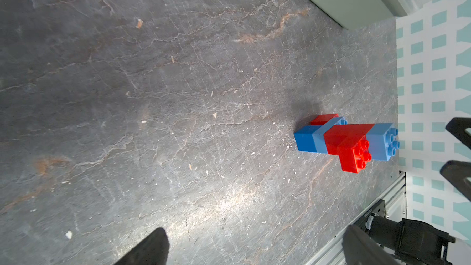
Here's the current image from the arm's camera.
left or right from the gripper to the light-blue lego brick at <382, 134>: right
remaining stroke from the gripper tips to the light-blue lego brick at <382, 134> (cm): 12.5
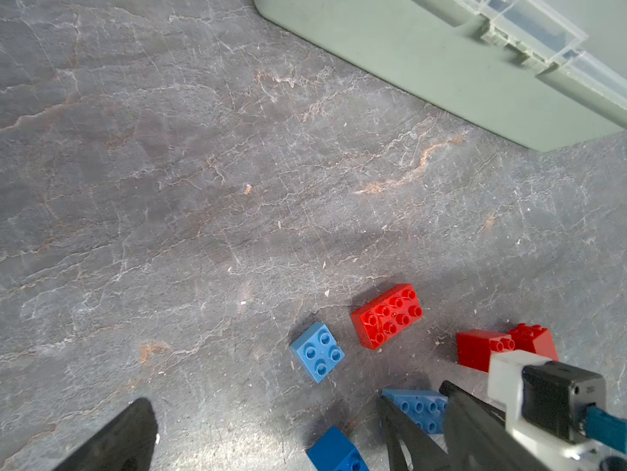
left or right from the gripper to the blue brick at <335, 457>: right
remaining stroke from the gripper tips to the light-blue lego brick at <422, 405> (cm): 11.4
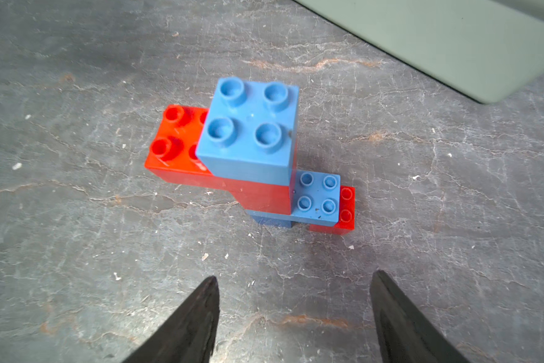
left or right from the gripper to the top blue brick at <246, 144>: left
